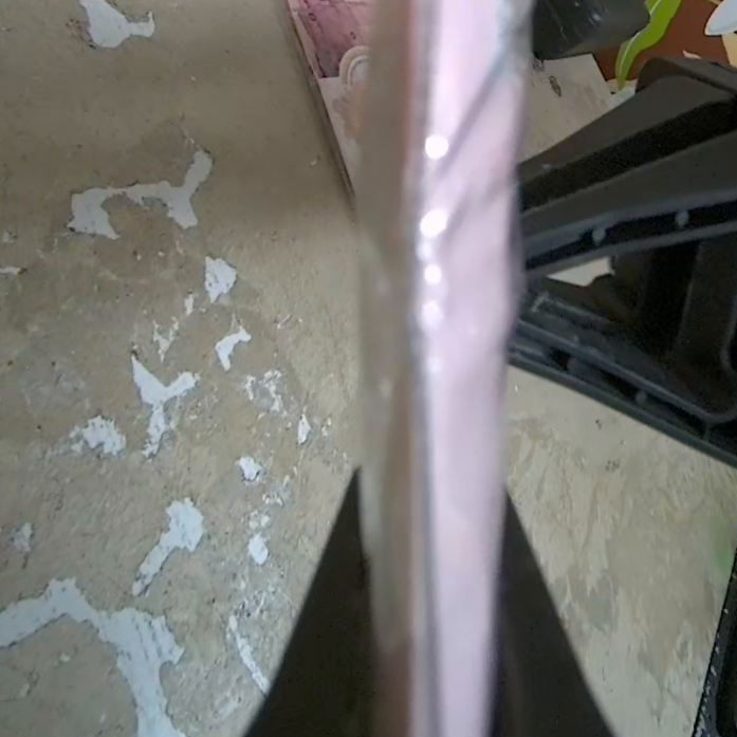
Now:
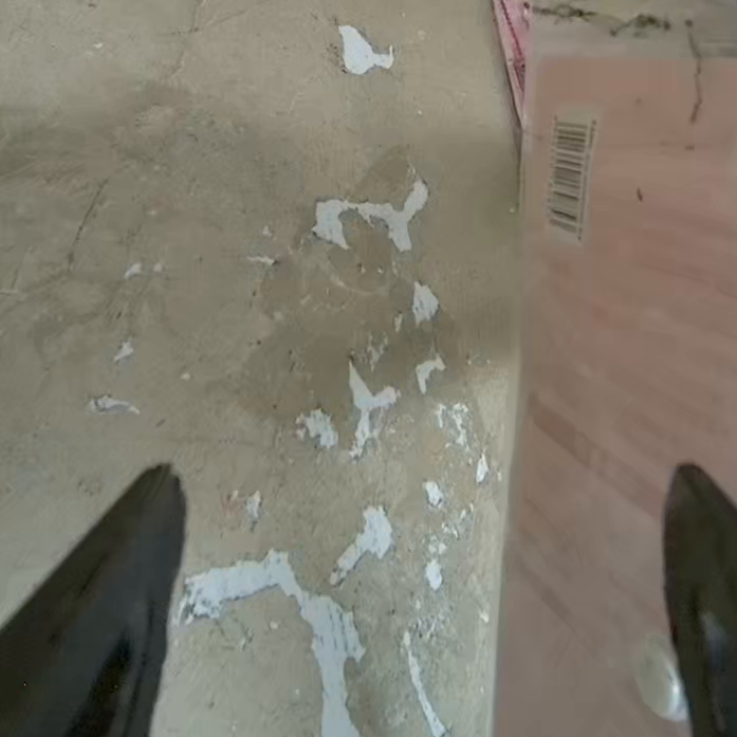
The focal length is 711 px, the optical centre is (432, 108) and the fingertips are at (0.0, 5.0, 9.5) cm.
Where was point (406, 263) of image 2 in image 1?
[193, 240]
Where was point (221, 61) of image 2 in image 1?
out of view
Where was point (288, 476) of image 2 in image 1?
[66, 496]
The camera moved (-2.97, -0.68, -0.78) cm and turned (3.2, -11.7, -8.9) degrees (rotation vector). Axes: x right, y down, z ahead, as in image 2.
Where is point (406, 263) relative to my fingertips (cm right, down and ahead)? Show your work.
Match in image 1: (193, 240)
Lens distortion: small
Corrected for the turn = (193, 240) rotated by (-3.2, 11.7, 8.9) degrees = (325, 248)
Parallax in x = 325 − 406 = -81 px
Pixels from centre = 325 − 432 = -107 px
Depth = (focal length × move right − pixels from centre × move ahead) ÷ parallax = (711 × (-2.97) − (-107) × (-0.78)) ÷ (-81) = (-2111.67 − 83.46) ÷ (-81) = -2195.13 ÷ (-81) = 27.1 cm
Right of the camera ≈ -1.0 cm
Down from the camera ≈ 5.5 cm
Offset = (right, down, depth) − fingertips = (-1.0, 5.5, 27.1) − (0.0, 5.0, 9.5) = (-1.0, 0.5, 17.6) cm
Would the fingertips close on that exact spot? no
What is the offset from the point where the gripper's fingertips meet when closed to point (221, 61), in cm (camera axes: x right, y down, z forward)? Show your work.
Match in image 1: out of view, so can't triangulate
Depth ≈ 24.2 cm
Right of the camera = (x − centre x) × depth ÷ focal length = (221 − 432) × 24.2 ÷ 711 = -7.2 cm
Down from the camera = (y − centre y) × depth ÷ focal length = (61 − 108) × 24.2 ÷ 711 = -1.6 cm
Offset = (right, down, depth) − fingertips = (-7.2, -1.6, 24.2) − (0.0, 5.0, 9.5) = (-7.2, -6.6, 14.7) cm
Would the fingertips close on that exact spot? no
